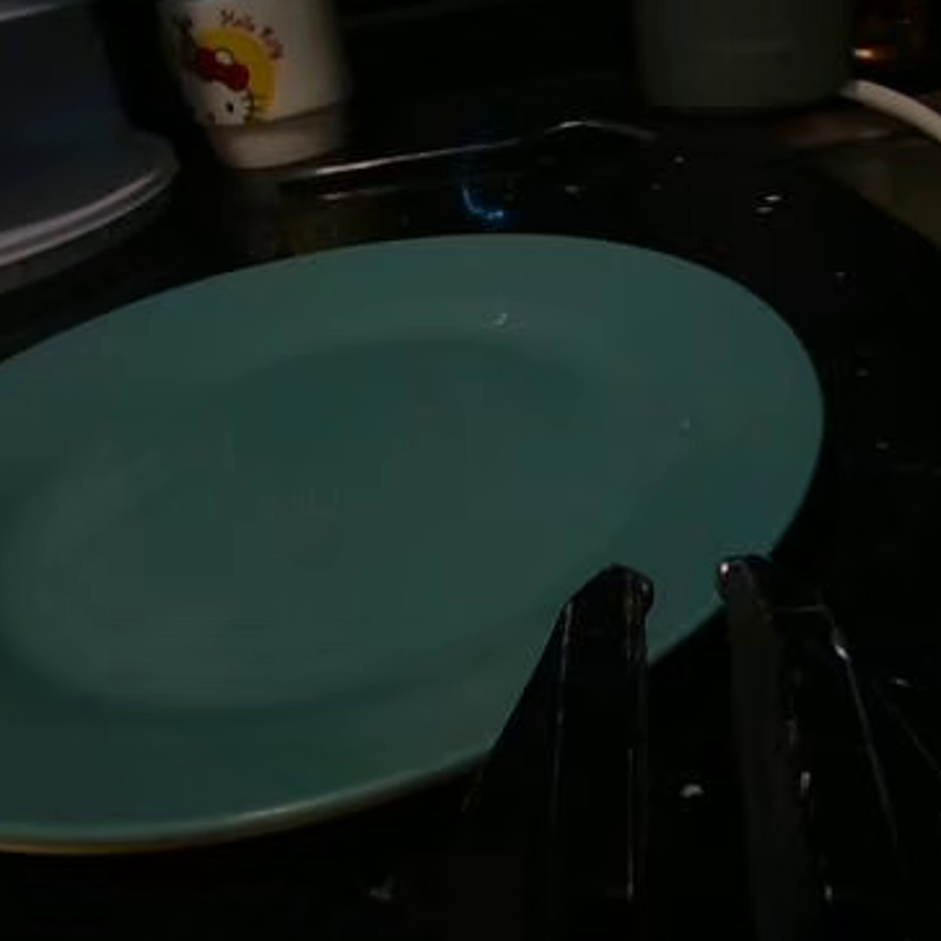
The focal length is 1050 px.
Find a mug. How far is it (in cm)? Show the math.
Location: (252, 45)
Edges: (183, 85), (344, 58)
Size in the image = √((344 - 183)² + (85 - 58)²) = 163 px
Physical size ≈ 7.7 cm
Depth = focal length · physical size / size in the image = 1050 · 7.7 / 163 = 49.6 cm
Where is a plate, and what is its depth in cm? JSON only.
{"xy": [224, 566], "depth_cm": 22.1}
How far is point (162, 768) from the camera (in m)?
0.155
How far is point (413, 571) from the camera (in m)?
0.212
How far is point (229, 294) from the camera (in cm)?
32.4
